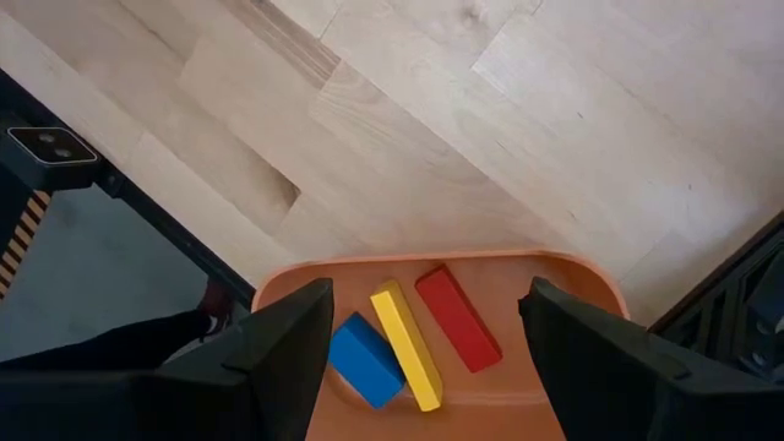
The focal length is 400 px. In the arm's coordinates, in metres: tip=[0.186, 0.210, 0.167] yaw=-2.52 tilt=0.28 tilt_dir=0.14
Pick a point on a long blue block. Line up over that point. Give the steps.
Long blue block: at (363, 360)
Where the gripper would land: (472, 193)
Offset right in the image ≈ -0.067 m
Offset up in the image ≈ -0.116 m
Image right, in the arm's axes = (cos(yaw), sin(yaw)) = (cos(-2.52), sin(-2.52)) = (-0.813, -0.582)
Image up, in the arm's axes = (-sin(yaw), cos(yaw)) = (0.582, -0.813)
Move = offset right * image right + offset up * image up = -0.067 * (-0.813, -0.582) + (-0.116) * (0.582, -0.813) = (-0.013, 0.133) m
New position = tip + move = (0.186, 0.210) + (-0.013, 0.133) = (0.173, 0.343) m
Distance to move = sqrt((-0.013)^2 + 0.133^2) = 0.134 m
Lined up to begin with (within 0.02 m)? 0.134 >= 0.02, so no
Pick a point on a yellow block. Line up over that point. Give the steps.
Yellow block: at (390, 305)
Where the gripper would land: (472, 193)
Offset right in the image ≈ -0.049 m
Offset up in the image ≈ -0.074 m
Image right, in the arm's axes = (cos(yaw), sin(yaw)) = (cos(-2.52), sin(-2.52)) = (-0.813, -0.582)
Image up, in the arm's axes = (-sin(yaw), cos(yaw)) = (0.582, -0.813)
Move = offset right * image right + offset up * image up = -0.049 * (-0.813, -0.582) + (-0.074) * (0.582, -0.813) = (-0.003, 0.089) m
New position = tip + move = (0.186, 0.210) + (-0.003, 0.089) = (0.183, 0.299) m
Distance to move = sqrt((-0.003)^2 + 0.089^2) = 0.089 m
Lined up to begin with (within 0.02 m)? 0.089 >= 0.02, so no
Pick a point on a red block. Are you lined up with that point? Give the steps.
Red block: at (442, 294)
Where the gripper would land: (472, 193)
Offset right in the image ≈ -0.015 m
Offset up in the image ≈ -0.068 m
Image right, in the arm's axes = (cos(yaw), sin(yaw)) = (cos(-2.52), sin(-2.52)) = (-0.813, -0.582)
Image up, in the arm's axes = (-sin(yaw), cos(yaw)) = (0.582, -0.813)
Move = offset right * image right + offset up * image up = -0.015 * (-0.813, -0.582) + (-0.068) * (0.582, -0.813) = (-0.027, 0.064) m
New position = tip + move = (0.186, 0.210) + (-0.027, 0.064) = (0.159, 0.274) m
Distance to move = sqrt((-0.027)^2 + 0.064^2) = 0.069 m
Lined up (within 0.02 m)? 0.069 >= 0.02, so no
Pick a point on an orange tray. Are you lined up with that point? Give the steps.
Orange tray: at (496, 408)
Where the gripper would land: (472, 193)
Offset right in the image ≈ 0.027 m
Offset up in the image ≈ -0.155 m
Image right, in the arm's axes = (cos(yaw), sin(yaw)) = (cos(-2.52), sin(-2.52)) = (-0.813, -0.582)
Image up, in the arm's axes = (-sin(yaw), cos(yaw)) = (0.582, -0.813)
Move = offset right * image right + offset up * image up = 0.027 * (-0.813, -0.582) + (-0.155) * (0.582, -0.813) = (-0.112, 0.110) m
New position = tip + move = (0.186, 0.210) + (-0.112, 0.110) = (0.074, 0.320) m
Distance to move = sqrt((-0.112)^2 + 0.110^2) = 0.157 m
Lined up (within 0.02 m)? 0.157 >= 0.02, so no
